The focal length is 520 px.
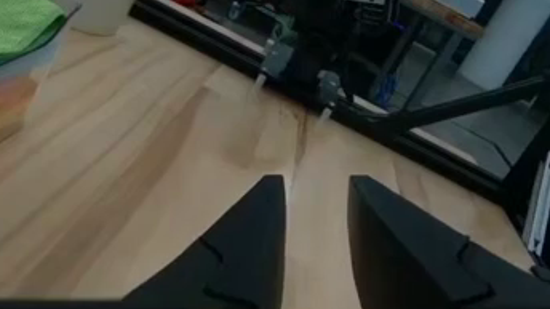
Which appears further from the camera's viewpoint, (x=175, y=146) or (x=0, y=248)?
(x=175, y=146)

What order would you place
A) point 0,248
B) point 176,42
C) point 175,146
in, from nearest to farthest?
point 0,248, point 175,146, point 176,42

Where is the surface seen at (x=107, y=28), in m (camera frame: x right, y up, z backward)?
(-0.208, 0.158, -0.634)

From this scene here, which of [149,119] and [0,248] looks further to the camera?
[149,119]

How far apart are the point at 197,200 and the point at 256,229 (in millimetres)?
359

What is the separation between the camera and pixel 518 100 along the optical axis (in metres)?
0.73

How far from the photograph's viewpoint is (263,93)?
2.368 feet

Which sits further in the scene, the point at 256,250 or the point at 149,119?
the point at 149,119

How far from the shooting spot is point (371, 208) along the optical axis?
0.290 feet

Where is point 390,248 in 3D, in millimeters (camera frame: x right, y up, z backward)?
(17, -14, -79)

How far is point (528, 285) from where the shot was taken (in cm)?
6.4

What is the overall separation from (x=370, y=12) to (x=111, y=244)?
0.40 meters

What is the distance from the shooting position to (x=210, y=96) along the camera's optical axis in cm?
62.5

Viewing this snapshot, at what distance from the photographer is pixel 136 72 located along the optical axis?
0.58 meters

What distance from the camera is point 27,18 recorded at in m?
0.33

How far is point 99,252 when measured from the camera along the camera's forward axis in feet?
1.09

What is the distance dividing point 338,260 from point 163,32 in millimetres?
458

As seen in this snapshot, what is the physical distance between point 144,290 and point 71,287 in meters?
0.27

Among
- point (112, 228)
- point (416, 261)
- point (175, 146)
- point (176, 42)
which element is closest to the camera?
point (416, 261)

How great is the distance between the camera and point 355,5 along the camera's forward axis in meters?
0.58

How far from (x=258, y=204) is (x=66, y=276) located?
0.827ft

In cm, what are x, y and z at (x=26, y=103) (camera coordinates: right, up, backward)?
(-18.9, 3.9, -39.0)

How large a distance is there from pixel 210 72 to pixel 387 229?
63.6 centimetres
